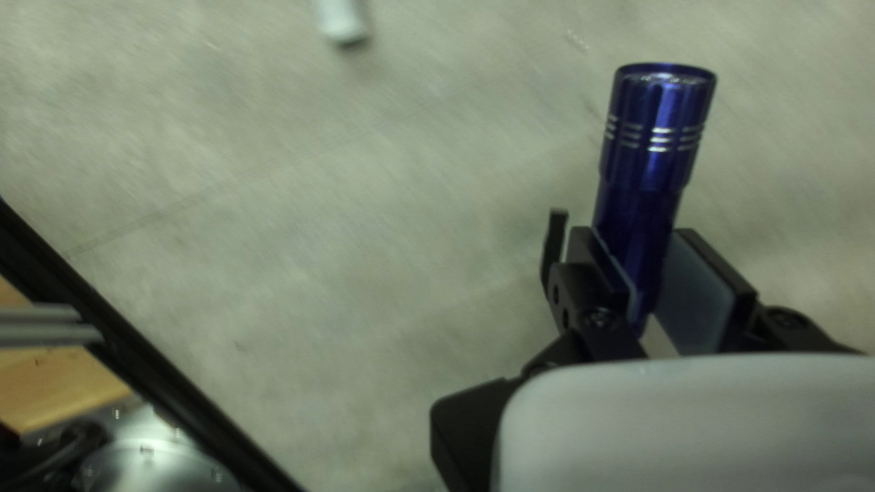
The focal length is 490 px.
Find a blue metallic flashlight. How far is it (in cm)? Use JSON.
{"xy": [661, 96], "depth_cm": 11.5}
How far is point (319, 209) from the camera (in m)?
0.271
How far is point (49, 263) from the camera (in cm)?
27.9
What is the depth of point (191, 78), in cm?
23.1
